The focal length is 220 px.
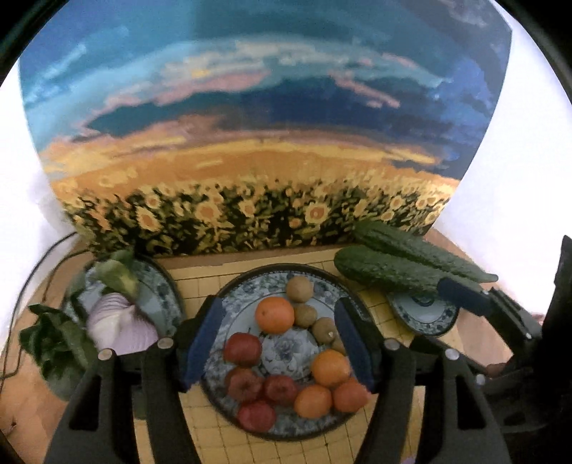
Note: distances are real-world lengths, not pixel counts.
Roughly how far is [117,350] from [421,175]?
1.135 feet

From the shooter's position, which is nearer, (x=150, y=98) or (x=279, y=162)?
(x=150, y=98)

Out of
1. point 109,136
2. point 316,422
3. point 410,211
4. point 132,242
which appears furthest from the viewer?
point 410,211

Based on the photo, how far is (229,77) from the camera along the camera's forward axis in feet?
0.363

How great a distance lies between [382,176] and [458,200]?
0.196 m

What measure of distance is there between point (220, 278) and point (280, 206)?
10.0 centimetres

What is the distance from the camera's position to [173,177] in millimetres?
162

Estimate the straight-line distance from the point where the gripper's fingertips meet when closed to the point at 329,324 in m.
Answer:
0.087

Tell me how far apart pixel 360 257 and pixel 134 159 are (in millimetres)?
221

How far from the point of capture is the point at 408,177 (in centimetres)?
20.5

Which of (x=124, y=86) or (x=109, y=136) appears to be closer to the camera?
(x=124, y=86)

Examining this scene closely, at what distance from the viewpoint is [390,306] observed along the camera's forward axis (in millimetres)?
220

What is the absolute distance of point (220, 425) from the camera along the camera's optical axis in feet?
0.476

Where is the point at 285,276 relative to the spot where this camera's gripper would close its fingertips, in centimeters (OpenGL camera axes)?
(0.9, 0.0, -9.5)

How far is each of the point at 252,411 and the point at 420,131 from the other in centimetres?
28.7

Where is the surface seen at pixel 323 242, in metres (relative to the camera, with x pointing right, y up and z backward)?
(0.058, 0.000, -0.270)

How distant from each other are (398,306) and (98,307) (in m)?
0.316

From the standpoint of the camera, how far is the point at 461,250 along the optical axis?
0.307 metres

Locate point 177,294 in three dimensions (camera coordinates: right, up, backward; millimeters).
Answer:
(-98, -50, -194)

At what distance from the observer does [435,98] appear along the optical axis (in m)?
0.129

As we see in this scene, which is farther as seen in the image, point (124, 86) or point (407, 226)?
point (407, 226)

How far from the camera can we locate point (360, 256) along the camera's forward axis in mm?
204

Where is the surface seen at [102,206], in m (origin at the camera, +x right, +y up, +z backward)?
(-0.168, 0.036, -0.160)

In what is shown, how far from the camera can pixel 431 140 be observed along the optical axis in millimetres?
168

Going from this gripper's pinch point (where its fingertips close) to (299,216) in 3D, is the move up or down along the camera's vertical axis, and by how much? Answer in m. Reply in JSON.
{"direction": "up", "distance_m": 0.062}

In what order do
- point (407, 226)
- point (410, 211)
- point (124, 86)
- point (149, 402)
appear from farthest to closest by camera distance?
1. point (407, 226)
2. point (410, 211)
3. point (124, 86)
4. point (149, 402)

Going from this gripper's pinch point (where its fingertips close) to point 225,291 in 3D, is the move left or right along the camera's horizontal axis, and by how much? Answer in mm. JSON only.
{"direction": "left", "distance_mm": 49}
